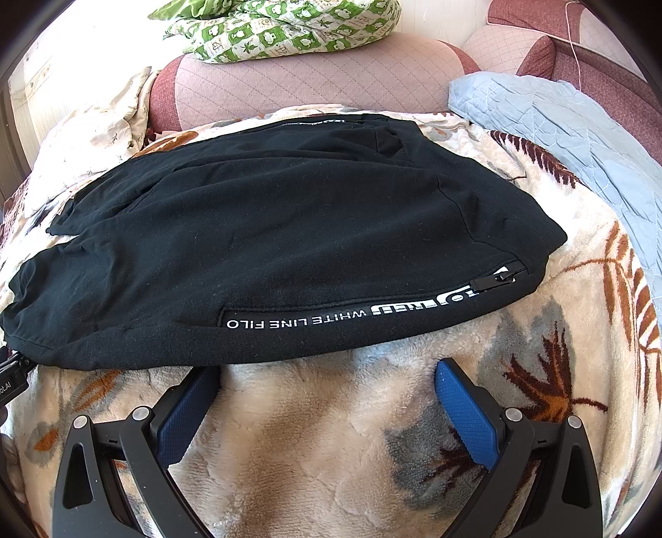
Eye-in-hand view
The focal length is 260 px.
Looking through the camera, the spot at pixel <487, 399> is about 6.9 cm away.
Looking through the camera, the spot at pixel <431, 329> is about 9.4 cm away.
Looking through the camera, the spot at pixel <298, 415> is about 8.7 cm away.
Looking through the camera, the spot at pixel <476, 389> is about 7.5 cm away.
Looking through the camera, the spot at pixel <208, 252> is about 14.2 cm away.
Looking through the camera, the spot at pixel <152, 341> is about 7.8 cm away.
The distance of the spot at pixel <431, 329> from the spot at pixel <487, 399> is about 3.6 cm.
